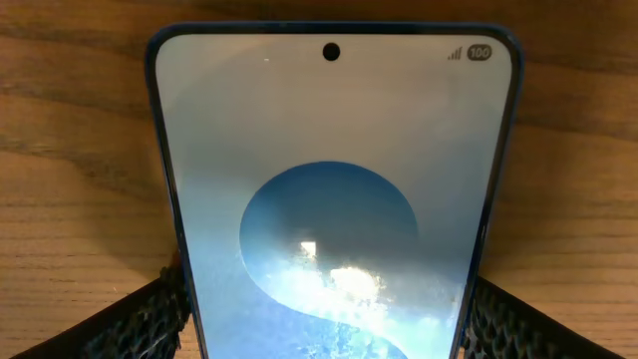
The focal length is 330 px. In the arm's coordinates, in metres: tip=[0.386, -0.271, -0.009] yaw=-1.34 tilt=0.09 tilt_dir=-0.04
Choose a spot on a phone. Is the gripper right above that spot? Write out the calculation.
Phone: pixel (329, 200)
Going straight down, the gripper lands at: (317, 294)
Offset right in the image ~ 0.002 m
Offset up in the image ~ 0.034 m
Image right, in the arm's axes = (cos(yaw), sin(yaw)) = (cos(-1.34), sin(-1.34)) = (0.229, -0.973)
Image up, in the arm's axes = (-sin(yaw), cos(yaw)) = (0.973, 0.229)
Move = offset right * image right + offset up * image up = 0.002 * (0.229, -0.973) + 0.034 * (0.973, 0.229) = (0.034, 0.006) m
Target = tip + move = (0.386, -0.271) + (0.034, 0.006) = (0.420, -0.265) m
Distance to move = sqrt(0.034**2 + 0.006**2) = 0.035 m
Lined up (within 0.02 m)? 0.035 >= 0.02, so no
